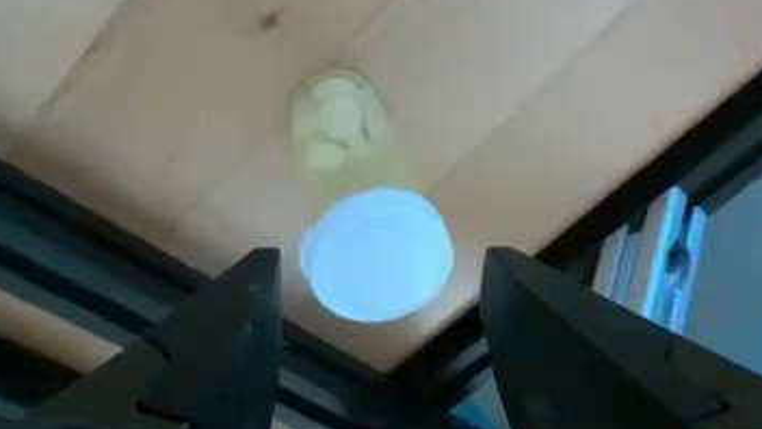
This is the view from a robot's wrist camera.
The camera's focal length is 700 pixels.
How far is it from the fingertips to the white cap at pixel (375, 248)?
roughly 16 mm
